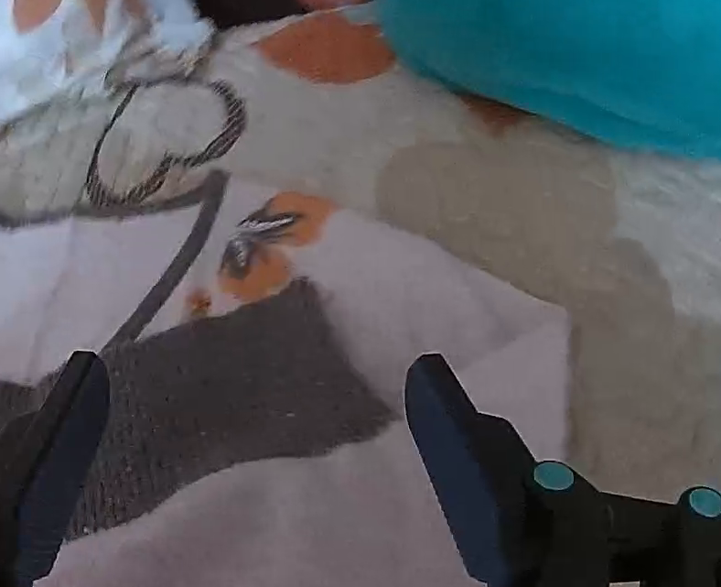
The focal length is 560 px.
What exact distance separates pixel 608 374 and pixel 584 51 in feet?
0.423

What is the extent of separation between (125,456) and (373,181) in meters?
0.161

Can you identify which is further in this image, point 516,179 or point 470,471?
point 516,179

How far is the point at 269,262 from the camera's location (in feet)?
0.789

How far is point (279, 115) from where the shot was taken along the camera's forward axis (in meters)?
0.296

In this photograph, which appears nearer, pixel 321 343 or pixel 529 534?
pixel 529 534

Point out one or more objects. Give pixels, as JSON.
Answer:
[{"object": "grey band", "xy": [220, 406]}]

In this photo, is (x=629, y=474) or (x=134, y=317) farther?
(x=134, y=317)

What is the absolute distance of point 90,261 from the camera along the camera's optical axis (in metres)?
0.251

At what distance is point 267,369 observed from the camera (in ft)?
0.671

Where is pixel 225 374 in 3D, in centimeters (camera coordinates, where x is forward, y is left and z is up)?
(20.4, 4.9, -3.0)

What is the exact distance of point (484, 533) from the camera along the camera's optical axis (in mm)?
79

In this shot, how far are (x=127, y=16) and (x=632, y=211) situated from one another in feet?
1.102

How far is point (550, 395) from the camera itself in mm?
195

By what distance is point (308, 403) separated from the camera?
19.6 cm

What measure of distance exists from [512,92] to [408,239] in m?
0.089

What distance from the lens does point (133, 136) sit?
306mm

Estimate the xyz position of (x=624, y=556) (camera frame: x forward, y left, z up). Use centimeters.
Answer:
(7.3, -4.2, -4.1)
